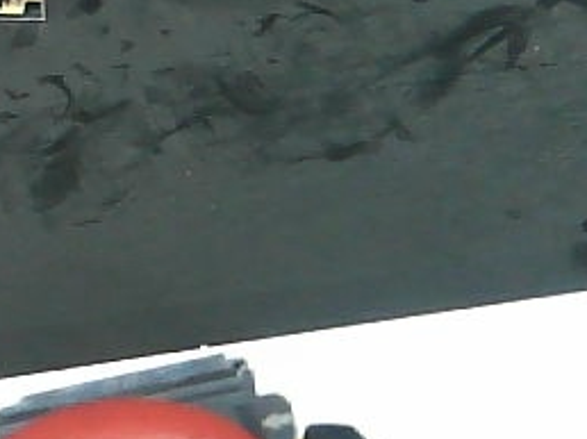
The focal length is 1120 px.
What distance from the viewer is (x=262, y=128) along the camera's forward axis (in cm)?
44.8

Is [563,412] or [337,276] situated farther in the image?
[337,276]

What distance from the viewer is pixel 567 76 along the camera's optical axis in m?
0.484

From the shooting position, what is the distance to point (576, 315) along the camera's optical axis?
1.223ft

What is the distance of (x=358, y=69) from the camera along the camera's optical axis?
47.7 cm

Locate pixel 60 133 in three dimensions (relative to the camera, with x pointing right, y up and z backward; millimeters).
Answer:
(-91, 34, -435)

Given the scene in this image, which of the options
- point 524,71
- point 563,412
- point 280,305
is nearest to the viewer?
point 563,412

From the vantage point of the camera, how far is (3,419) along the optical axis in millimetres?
245

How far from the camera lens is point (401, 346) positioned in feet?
1.167

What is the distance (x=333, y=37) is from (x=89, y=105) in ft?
0.367

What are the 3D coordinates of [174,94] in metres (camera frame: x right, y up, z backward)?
(-0.048, 0.051, -0.457)

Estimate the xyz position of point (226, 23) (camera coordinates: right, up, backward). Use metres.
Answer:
(-0.029, 0.085, -0.491)

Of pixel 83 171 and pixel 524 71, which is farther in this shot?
pixel 524 71

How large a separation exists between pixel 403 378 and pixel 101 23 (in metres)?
0.223

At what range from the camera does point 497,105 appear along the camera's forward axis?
0.468m

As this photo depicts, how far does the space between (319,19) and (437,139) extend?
0.086 m

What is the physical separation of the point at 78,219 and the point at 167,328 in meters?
0.059

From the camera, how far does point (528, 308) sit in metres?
0.371

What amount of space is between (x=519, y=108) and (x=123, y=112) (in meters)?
0.158

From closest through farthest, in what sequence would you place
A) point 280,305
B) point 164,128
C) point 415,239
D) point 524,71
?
point 280,305 < point 415,239 < point 164,128 < point 524,71

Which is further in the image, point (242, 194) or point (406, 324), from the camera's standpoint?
point (242, 194)

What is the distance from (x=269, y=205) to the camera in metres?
0.420

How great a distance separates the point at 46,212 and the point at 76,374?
0.078 meters
